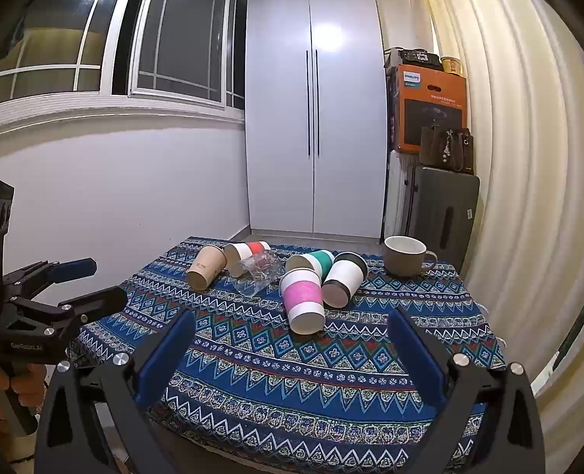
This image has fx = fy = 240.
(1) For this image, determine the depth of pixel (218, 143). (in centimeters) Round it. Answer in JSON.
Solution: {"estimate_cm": 134}
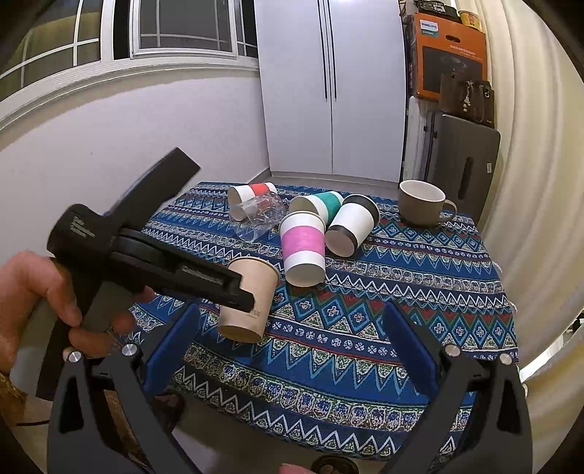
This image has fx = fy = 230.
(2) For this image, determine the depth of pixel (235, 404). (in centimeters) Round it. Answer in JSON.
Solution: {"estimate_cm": 18}
